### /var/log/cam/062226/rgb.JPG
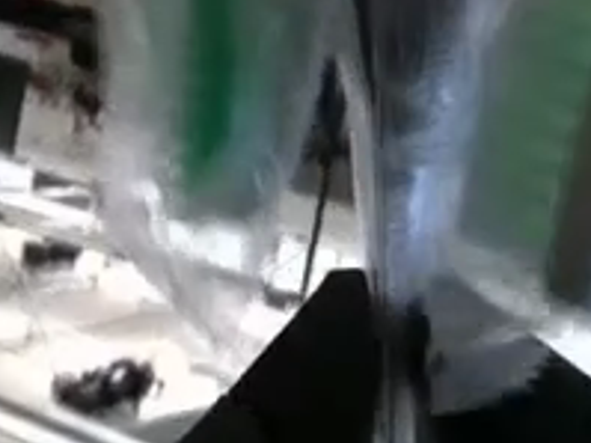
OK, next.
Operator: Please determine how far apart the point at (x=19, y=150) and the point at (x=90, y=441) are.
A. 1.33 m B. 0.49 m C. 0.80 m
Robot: A.
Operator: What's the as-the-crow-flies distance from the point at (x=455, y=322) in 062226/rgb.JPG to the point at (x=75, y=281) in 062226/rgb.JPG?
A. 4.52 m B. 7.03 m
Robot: A.
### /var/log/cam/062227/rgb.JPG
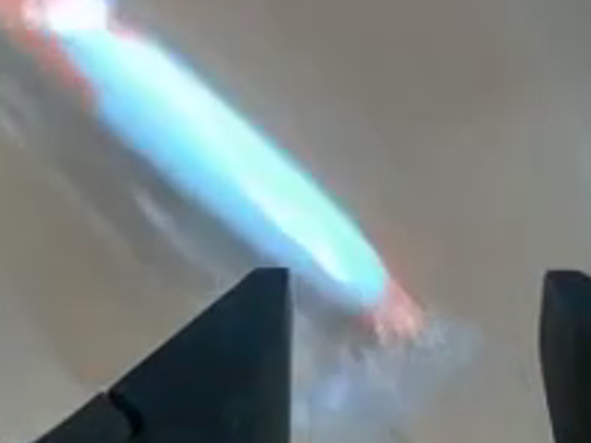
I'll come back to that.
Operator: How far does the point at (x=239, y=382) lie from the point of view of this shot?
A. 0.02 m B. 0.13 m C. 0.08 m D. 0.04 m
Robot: C.
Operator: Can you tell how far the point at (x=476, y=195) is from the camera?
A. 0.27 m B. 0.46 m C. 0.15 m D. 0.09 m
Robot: C.
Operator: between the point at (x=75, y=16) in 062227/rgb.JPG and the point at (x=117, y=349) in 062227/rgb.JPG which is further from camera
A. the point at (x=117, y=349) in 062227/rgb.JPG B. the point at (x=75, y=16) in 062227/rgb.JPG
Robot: A.
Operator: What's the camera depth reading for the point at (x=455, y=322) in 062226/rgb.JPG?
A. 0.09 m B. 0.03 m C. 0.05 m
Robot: A.
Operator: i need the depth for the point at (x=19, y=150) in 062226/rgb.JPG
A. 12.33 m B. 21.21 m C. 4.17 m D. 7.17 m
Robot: C.
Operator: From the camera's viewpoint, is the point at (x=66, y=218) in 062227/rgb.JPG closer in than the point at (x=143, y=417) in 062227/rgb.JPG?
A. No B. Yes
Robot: A.
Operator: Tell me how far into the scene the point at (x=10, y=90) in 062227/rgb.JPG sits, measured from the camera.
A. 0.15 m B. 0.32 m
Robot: A.
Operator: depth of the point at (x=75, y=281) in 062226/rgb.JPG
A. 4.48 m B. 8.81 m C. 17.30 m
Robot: A.
